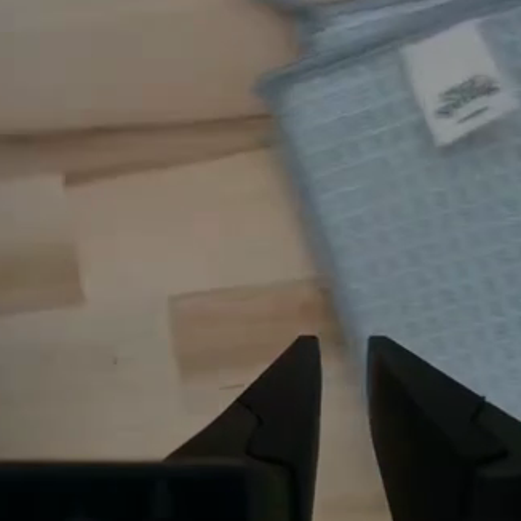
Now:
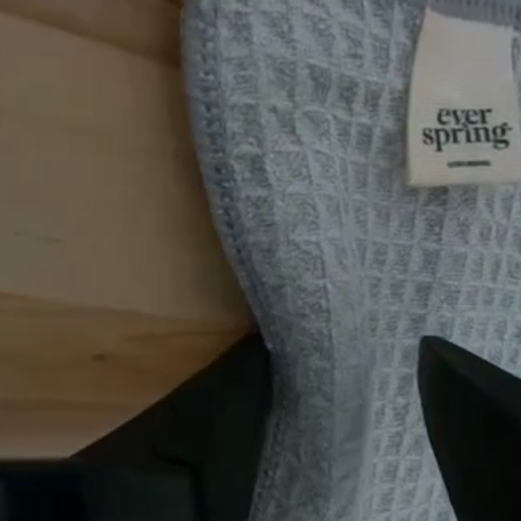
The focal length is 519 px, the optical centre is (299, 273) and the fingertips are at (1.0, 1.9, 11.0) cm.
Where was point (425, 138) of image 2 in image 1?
[439, 114]
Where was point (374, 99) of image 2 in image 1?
[393, 111]
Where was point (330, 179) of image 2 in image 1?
[380, 170]
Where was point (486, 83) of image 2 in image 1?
[466, 61]
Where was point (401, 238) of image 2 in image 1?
[457, 181]
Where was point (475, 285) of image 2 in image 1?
out of view
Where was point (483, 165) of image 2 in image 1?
[483, 111]
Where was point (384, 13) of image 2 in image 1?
[374, 66]
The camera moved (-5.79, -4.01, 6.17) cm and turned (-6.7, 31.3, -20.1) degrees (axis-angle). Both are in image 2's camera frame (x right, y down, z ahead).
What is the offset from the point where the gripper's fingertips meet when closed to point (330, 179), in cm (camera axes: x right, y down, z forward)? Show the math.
Match in image 1: (380, 170)
Lens distortion: small
With the camera's turn undone = (380, 170) rotated by (6.7, -31.3, 20.1) degrees = (135, 83)
Disparity in x = 135 − 330 = -195 px
Pixels from centre = 135 − 299 = -164 px
Depth = (focal length × move right − pixels from centre × move ahead) ÷ disparity = (519 × (-5.79) − (-164) × 6.17) ÷ (-195) = (-3005.01 − (-1011.88)) ÷ (-195) = -1993.13 ÷ (-195) = 10.2 cm
Right of the camera = (x − centre x) × depth ÷ focal length = (330 − 299) × 10.2 ÷ 519 = 0.6 cm
Down from the camera = (y − centre y) × depth ÷ focal length = (179 − 273) × 10.2 ÷ 519 = -1.8 cm
From the fingertips = (right, down, depth) − fingertips = (0.6, -1.8, 10.2) − (1.0, 1.9, 11.0) = (-0.4, -3.7, -0.8) cm
Between the fingers? no
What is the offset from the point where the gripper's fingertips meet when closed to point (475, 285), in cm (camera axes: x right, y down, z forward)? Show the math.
Match in image 1: out of view, so can't triangulate
Estimated depth ≈ 12.1 cm
Right of the camera = (x − centre x) × depth ÷ focal length = (475 − 299) × 12.1 ÷ 519 = 4.1 cm
Down from the camera = (y − centre y) × depth ÷ focal length = (285 − 273) × 12.1 ÷ 519 = 0.3 cm
From the fingertips = (right, down, depth) − fingertips = (4.1, 0.3, 12.1) − (1.0, 1.9, 11.0) = (3.1, -1.6, 1.1) cm
Between the fingers? no
